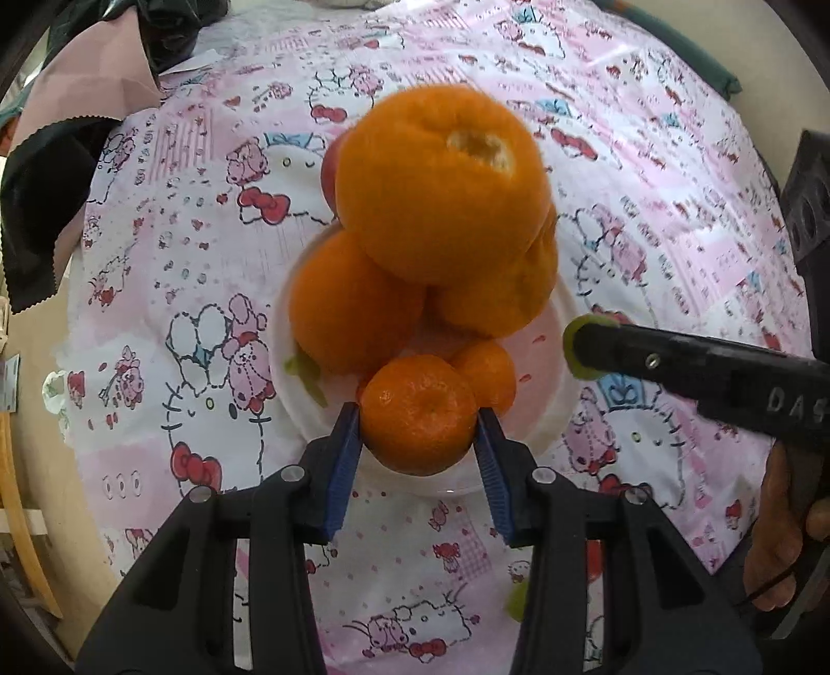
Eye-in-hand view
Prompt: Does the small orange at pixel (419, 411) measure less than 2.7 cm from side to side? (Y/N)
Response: N

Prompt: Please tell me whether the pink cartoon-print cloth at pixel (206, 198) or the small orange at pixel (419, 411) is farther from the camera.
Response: I'd go with the pink cartoon-print cloth.

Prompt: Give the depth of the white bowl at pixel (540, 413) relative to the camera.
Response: The camera is 17.8 cm from the white bowl at pixel (540, 413).

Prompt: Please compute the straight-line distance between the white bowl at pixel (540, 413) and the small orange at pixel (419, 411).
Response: 10.8 cm

